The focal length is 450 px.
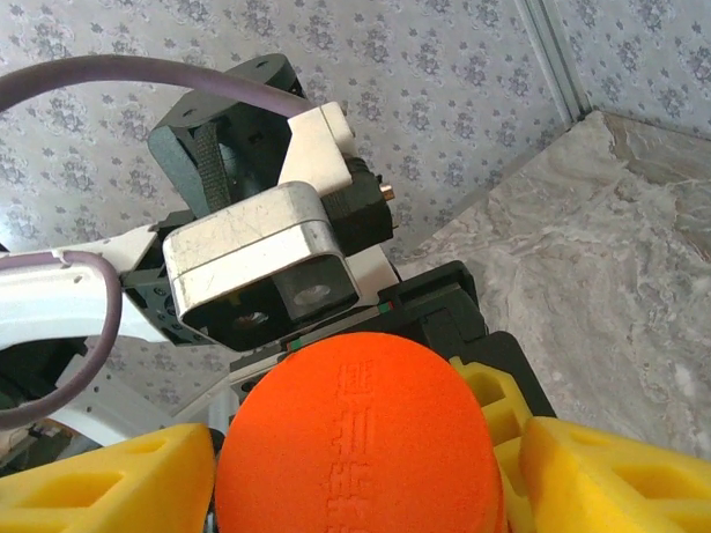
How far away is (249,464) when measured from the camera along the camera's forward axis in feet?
0.256

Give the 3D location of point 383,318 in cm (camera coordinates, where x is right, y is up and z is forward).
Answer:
(1.0, -1.8, 15.6)

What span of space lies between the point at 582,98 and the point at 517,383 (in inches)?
31.45

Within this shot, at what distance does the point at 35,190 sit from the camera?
2.145 feet

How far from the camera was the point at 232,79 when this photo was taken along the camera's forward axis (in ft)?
0.468

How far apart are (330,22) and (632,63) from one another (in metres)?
0.428

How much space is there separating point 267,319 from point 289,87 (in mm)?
104

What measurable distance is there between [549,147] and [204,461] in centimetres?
78.9

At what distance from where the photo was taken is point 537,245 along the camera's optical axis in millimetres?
625

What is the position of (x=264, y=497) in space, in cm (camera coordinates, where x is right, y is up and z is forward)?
(-1.5, -3.8, 7.4)

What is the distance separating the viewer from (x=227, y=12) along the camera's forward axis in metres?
0.613

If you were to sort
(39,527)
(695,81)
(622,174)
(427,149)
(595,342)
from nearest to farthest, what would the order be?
(39,527) < (595,342) < (695,81) < (622,174) < (427,149)

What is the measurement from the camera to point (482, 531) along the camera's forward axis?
67 millimetres

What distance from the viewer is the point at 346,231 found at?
121 millimetres

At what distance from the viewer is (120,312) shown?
10.01 inches

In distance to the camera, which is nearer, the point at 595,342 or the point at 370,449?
the point at 370,449

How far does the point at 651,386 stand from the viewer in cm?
41.8

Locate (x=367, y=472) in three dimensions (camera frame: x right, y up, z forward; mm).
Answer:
(2, -33, 73)

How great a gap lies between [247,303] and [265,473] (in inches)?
1.76

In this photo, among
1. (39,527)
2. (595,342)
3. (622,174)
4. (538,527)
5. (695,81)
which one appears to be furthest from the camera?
(622,174)

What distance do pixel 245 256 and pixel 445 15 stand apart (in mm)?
710

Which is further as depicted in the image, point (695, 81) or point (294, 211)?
point (695, 81)

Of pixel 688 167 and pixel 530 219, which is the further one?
pixel 530 219
